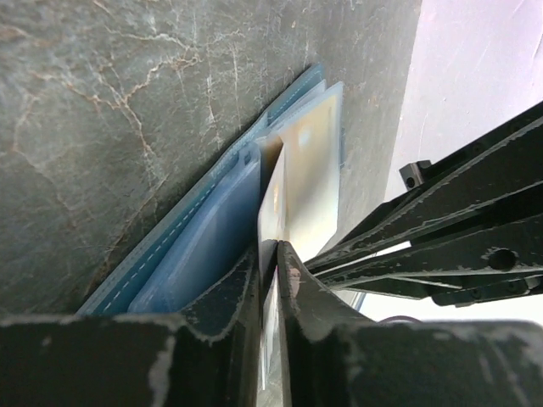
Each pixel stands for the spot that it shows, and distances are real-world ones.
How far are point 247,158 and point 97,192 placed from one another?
5.4 centimetres

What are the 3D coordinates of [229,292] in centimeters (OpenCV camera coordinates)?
(-1.1, 2.2, 9.3)

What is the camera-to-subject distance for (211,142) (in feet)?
0.373

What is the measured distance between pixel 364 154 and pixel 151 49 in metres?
0.297

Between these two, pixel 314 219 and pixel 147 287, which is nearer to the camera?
pixel 147 287

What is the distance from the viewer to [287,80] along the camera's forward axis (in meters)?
0.154

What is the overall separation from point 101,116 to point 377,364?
2.74 inches

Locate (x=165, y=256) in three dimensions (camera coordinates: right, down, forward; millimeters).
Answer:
(-27, 13, 92)

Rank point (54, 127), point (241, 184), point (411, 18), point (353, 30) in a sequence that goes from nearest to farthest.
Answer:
point (54, 127) < point (241, 184) < point (353, 30) < point (411, 18)

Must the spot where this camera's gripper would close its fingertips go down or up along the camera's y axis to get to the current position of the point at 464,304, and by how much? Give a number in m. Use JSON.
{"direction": "down", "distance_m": 0.032}

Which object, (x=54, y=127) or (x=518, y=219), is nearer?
(x=54, y=127)

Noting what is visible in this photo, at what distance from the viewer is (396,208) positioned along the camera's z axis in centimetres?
16.9

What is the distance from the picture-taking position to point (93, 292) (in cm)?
8.3

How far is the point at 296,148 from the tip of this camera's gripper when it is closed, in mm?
43

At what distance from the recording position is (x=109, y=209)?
0.082 m

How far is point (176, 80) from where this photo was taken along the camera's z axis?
93mm

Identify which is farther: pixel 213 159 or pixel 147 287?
pixel 213 159

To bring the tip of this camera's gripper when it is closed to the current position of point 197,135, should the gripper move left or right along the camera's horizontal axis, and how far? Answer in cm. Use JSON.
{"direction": "left", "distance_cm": 2.0}

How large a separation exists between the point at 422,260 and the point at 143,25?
123 mm

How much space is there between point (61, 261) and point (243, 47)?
8.3cm

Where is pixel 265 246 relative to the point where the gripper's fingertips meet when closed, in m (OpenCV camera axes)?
(-0.001, -0.004, -0.019)

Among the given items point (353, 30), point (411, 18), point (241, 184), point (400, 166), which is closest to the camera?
point (241, 184)

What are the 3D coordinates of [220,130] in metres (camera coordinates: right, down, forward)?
(-0.016, -0.023, 0.116)

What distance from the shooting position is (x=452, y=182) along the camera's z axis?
5.64 inches

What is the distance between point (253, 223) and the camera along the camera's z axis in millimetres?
128

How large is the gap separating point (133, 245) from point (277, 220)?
0.064 metres

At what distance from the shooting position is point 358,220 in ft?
1.330
